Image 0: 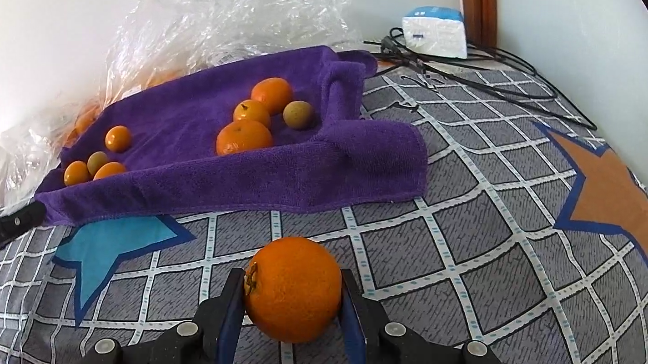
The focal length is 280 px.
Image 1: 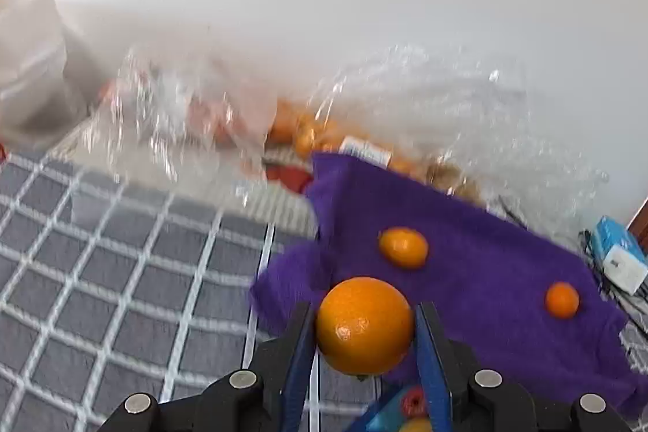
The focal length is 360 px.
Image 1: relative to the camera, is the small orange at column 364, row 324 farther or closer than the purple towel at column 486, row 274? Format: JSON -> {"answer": "closer"}
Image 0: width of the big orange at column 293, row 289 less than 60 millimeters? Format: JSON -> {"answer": true}
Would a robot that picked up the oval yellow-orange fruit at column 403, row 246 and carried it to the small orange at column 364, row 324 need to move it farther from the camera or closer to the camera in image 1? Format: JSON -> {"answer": "closer"}
